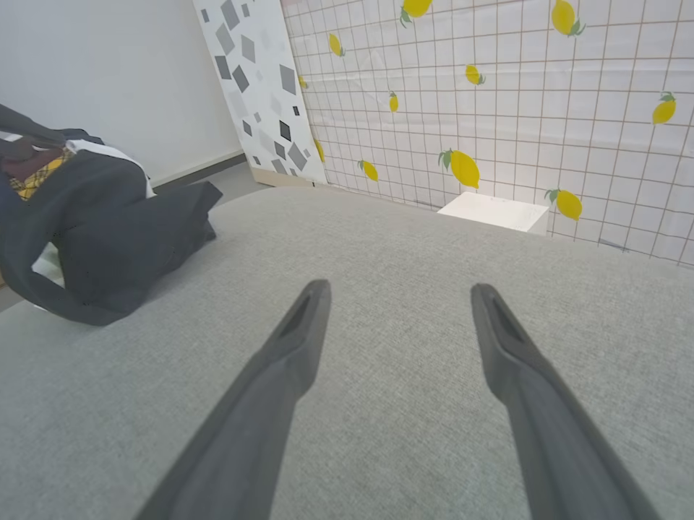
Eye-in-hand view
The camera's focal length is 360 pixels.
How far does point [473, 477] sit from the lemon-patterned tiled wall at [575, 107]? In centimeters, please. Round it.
About 67 centimeters apart.
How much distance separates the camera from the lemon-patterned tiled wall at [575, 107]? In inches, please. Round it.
It's 23 inches away.
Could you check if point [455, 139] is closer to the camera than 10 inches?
no
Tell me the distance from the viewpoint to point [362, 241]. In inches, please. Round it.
The depth is 13 inches.
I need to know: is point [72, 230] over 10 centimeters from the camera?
yes
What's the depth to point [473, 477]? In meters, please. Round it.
Estimated at 0.14 meters.
